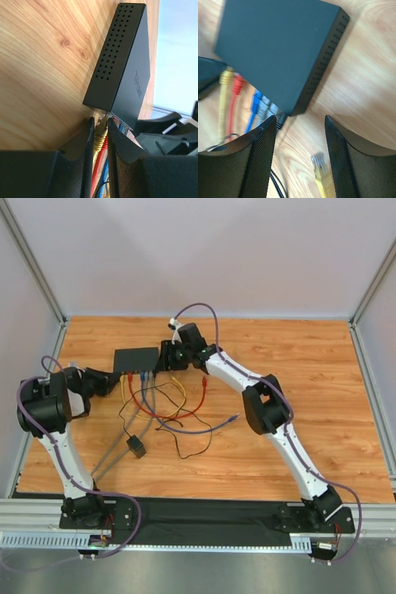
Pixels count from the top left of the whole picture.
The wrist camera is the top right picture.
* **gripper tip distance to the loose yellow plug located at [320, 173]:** 5.8 centimetres.
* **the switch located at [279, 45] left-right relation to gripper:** Left.
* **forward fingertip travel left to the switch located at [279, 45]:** 5.1 centimetres.
